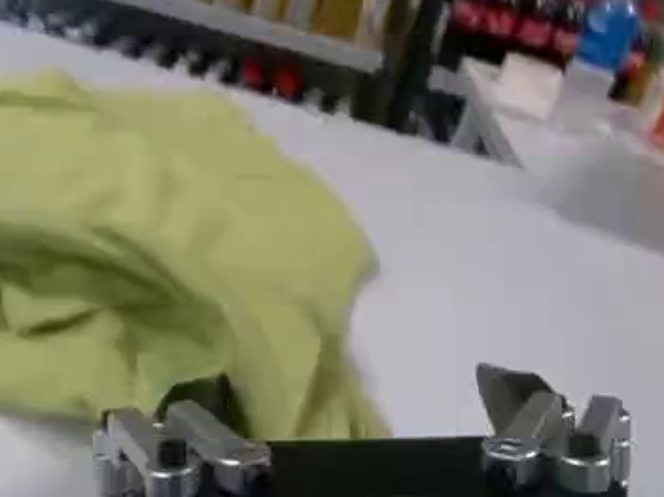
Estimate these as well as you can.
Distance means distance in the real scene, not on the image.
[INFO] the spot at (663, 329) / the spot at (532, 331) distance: 112 mm
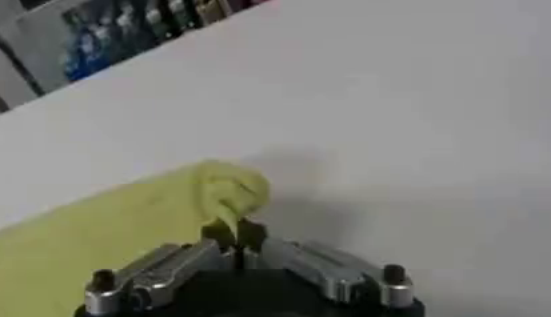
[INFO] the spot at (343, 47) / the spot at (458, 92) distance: 108 mm
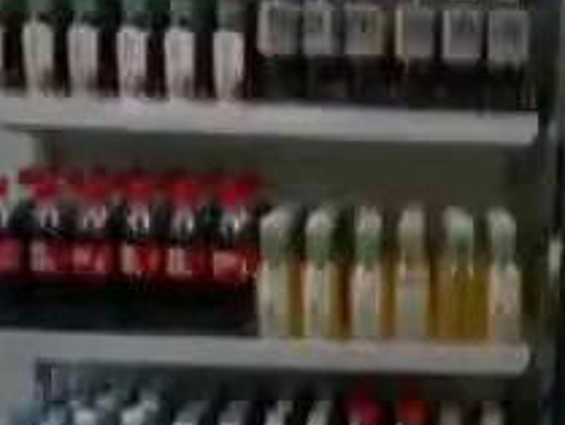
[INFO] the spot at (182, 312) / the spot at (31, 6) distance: 520 mm
